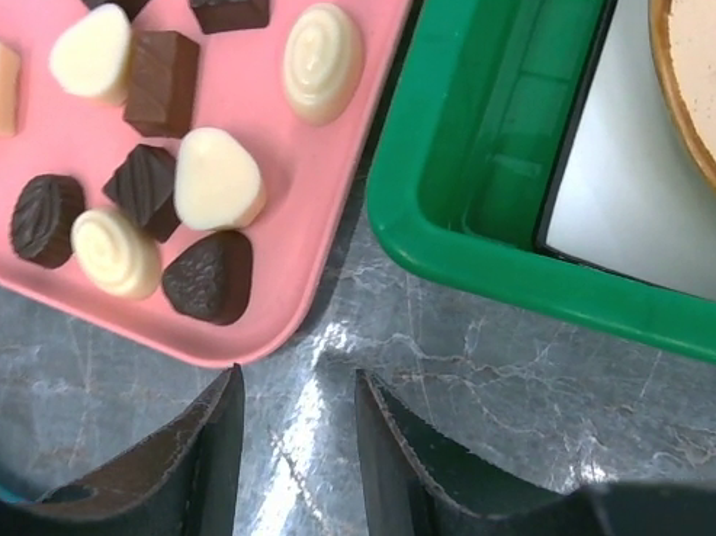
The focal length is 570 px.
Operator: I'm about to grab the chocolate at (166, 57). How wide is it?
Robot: Roughly 0.9 inches.
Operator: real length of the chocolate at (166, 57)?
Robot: Best guess, 1.4 inches.
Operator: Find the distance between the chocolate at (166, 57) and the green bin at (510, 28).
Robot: Around 4.5 inches, point to point.
